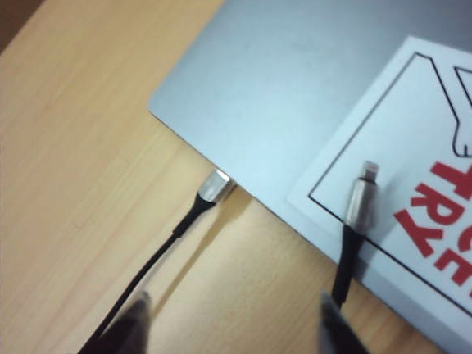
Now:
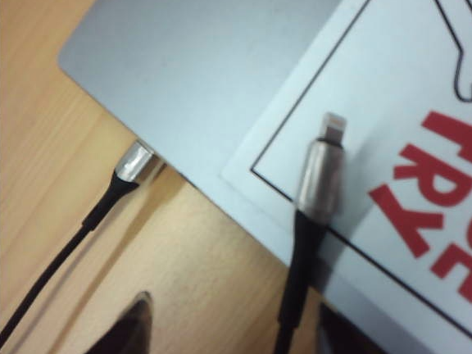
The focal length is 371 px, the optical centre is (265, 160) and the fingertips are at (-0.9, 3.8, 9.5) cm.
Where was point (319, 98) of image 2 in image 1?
[359, 148]
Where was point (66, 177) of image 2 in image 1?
[150, 196]
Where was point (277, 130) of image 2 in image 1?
[327, 169]
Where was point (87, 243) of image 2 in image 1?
[172, 247]
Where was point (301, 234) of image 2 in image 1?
[346, 242]
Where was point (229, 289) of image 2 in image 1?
[287, 282]
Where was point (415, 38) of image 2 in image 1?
[426, 111]
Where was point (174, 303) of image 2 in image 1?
[244, 293]
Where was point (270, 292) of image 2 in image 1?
[319, 284]
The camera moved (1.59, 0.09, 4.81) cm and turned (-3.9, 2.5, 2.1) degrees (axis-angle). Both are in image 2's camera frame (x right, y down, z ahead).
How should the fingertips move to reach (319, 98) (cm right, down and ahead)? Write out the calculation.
Same point in image 1: (359, 148)
Lens distortion: small
With the camera's turn undone = (359, 148) rotated by (3.9, -2.5, -2.1) degrees = (341, 120)
Parallax in x = 341 − 319 = 22 px
Pixels from centre = 341 − 265 = 76 px
Depth = (focal length × move right − pixels from centre × move ahead) / parallax = (371 × 1.59 − 76 × 4.81) / 22 = (589.89 − 365.56) / 22 = 224.33 / 22 = 10.2 cm
Right of the camera = (x − centre x) × depth / focal length = (319 − 265) × 10.2 / 371 = 1.5 cm
Down from the camera = (y − centre y) × depth / focal length = (98 − 160) × 10.2 / 371 = -1.7 cm
From the fingertips = (right, down, depth) − fingertips = (1.5, -1.7, 10.2) − (-0.9, 3.8, 9.5) = (2.4, -5.5, 0.7) cm
Between the fingers? no
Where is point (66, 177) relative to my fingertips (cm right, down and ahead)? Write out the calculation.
Same point in image 1: (150, 196)
Lens distortion: small
With the camera's turn undone = (150, 196) rotated by (3.9, -2.5, -2.1) degrees = (134, 175)
Parallax in x = 134 − 66 = 68 px
Pixels from centre = 134 − 265 = -131 px
Depth = (focal length × move right − pixels from centre × move ahead) / parallax = (371 × 1.59 − (-131) × 4.81) / 68 = (589.89 − (-630.11)) / 68 = 1220 / 68 = 17.9 cm
Right of the camera = (x − centre x) × depth / focal length = (66 − 265) × 17.9 / 371 = -9.6 cm
Down from the camera = (y − centre y) × depth / focal length = (177 − 160) × 17.9 / 371 = 0.8 cm
From the fingertips = (right, down, depth) − fingertips = (-9.6, 0.8, 17.9) − (-0.9, 3.8, 9.5) = (-8.7, -3.0, 8.4) cm
Between the fingers? no
